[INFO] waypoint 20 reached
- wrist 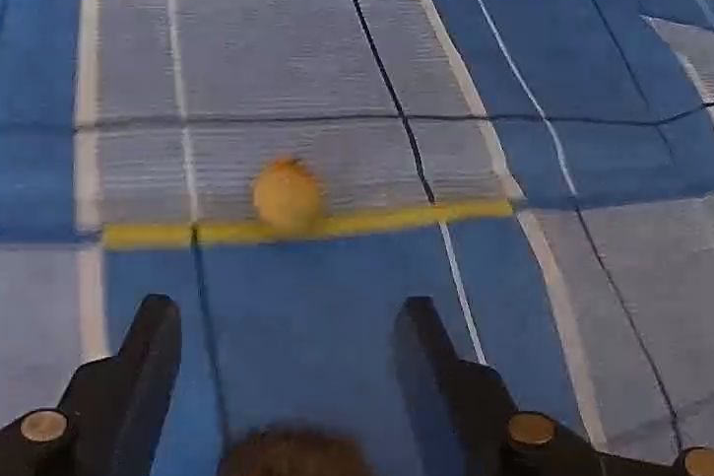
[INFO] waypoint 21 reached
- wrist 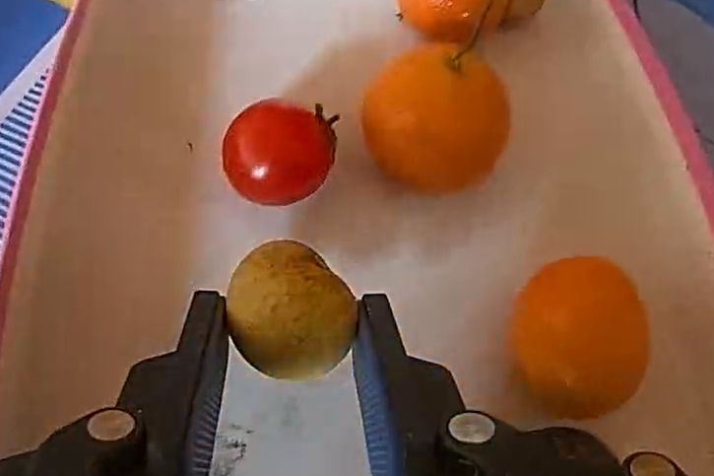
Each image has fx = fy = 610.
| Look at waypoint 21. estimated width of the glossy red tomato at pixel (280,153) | 3 centimeters |
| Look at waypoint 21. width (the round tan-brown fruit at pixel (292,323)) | 3 centimeters |
